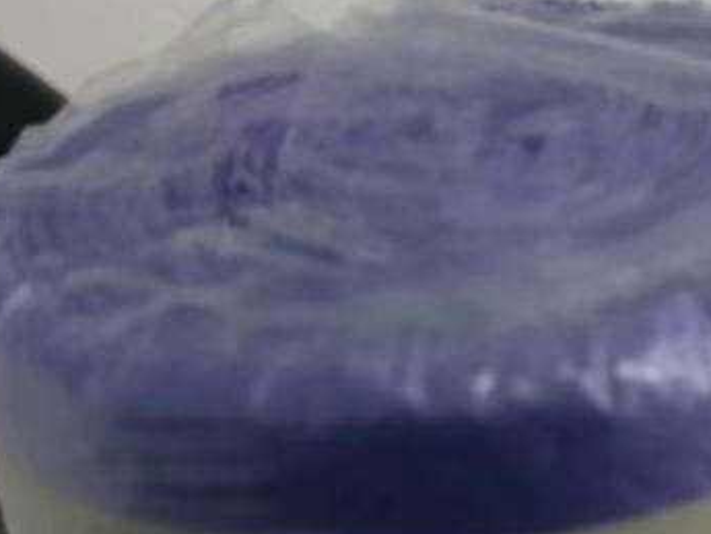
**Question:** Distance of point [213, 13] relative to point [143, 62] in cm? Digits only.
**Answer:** 2.2

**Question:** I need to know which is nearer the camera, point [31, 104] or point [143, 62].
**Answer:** point [31, 104]

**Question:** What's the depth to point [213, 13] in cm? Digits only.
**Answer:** 31.9

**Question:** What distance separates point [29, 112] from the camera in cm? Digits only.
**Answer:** 26.8

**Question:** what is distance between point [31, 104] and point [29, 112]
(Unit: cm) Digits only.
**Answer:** 0.2

